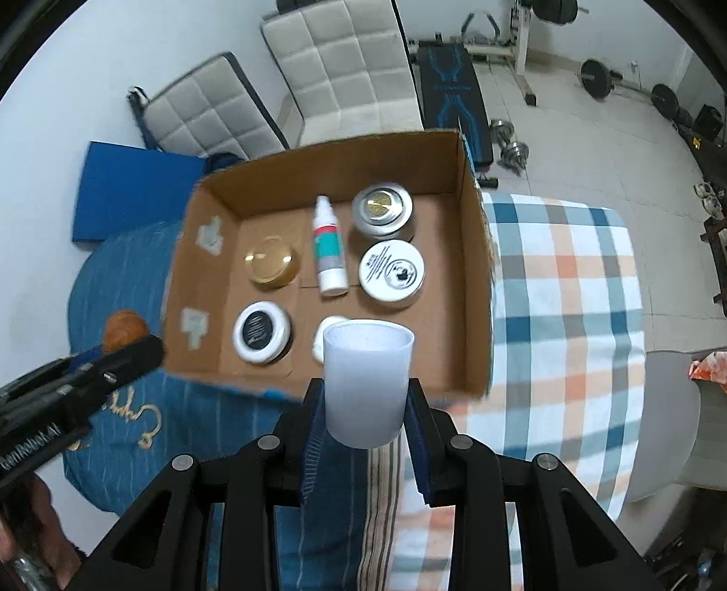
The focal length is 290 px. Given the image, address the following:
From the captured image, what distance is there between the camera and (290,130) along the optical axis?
2.856 ft

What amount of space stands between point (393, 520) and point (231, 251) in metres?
0.429

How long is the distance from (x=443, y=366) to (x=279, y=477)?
262 millimetres

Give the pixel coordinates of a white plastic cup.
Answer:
(366, 384)

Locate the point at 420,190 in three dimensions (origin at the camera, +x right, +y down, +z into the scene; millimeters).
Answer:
(72, -134, 350)

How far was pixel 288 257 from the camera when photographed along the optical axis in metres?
0.350

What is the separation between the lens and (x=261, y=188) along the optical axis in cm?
35.5

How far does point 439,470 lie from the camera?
6.7cm

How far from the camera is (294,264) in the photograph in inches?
14.15

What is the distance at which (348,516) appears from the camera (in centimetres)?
28.0

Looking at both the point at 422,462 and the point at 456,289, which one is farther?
the point at 456,289

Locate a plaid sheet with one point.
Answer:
[564, 294]

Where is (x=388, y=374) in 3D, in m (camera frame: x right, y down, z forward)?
(0.008, 0.026, 0.095)

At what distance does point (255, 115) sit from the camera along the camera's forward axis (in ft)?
2.385

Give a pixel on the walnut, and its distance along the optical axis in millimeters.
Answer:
[123, 329], 112 millimeters

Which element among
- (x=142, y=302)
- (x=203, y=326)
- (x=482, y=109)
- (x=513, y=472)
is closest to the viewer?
(x=513, y=472)

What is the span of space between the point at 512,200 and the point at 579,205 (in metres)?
0.107

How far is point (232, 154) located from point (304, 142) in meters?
0.249

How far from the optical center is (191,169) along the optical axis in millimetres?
762

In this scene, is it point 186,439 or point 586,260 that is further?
point 186,439
